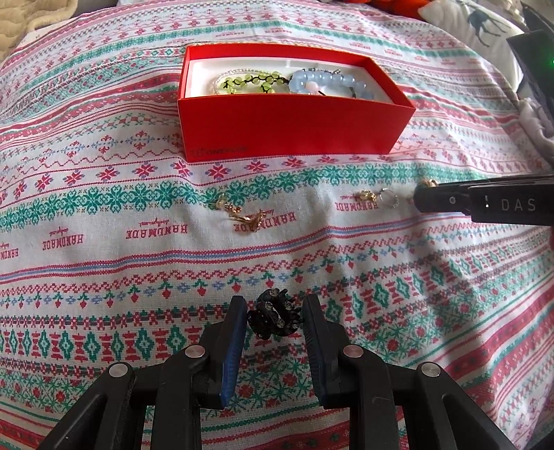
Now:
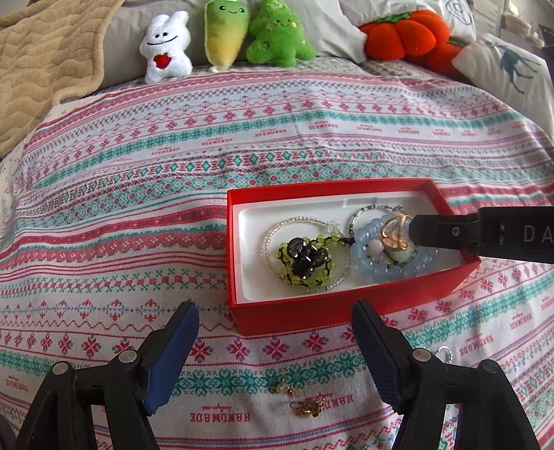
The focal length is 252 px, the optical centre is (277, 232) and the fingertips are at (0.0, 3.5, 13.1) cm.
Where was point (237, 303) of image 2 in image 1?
[183, 98]
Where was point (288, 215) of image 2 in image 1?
[237, 68]
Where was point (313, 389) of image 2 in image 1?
[254, 205]
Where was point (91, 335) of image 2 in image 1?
[45, 173]
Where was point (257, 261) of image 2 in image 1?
[206, 92]
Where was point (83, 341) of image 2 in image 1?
[37, 180]
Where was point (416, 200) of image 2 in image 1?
[355, 72]
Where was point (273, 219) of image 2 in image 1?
[223, 71]
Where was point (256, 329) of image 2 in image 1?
[199, 143]
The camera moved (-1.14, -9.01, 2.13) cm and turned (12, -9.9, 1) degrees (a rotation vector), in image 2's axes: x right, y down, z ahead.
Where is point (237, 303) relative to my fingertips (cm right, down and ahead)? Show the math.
Same point in image 1: (183, 98)
Lens distortion: too large to triangulate
Estimated depth ≈ 13.2 cm
Right of the camera ≈ -2.2 cm
Down from the camera ≈ 3.9 cm
From the fingertips = (right, down, depth) − fingertips = (-2.2, 3.9, 13.2) − (0.0, 3.5, 13.1) = (-2.2, 0.4, 0.1) cm
Would the fingertips close on that exact spot? maybe
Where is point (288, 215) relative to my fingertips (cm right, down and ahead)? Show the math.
Same point in image 1: (237, 68)
Lens distortion: too large to triangulate
Estimated depth ≈ 19.2 cm
Right of the camera = (x − centre x) × depth ÷ focal length = (288 − 277) × 19.2 ÷ 252 = 0.8 cm
Down from the camera = (y − centre y) × depth ÷ focal length = (215 − 232) × 19.2 ÷ 252 = -1.3 cm
From the fingertips = (right, down, depth) − fingertips = (0.8, -1.3, 19.2) − (0.0, 3.5, 13.1) = (0.8, -4.8, 6.1) cm
Would the fingertips close on that exact spot? no
